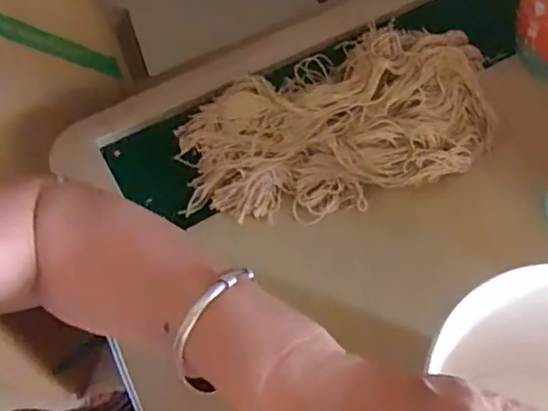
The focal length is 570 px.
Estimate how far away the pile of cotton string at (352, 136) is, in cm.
54.8
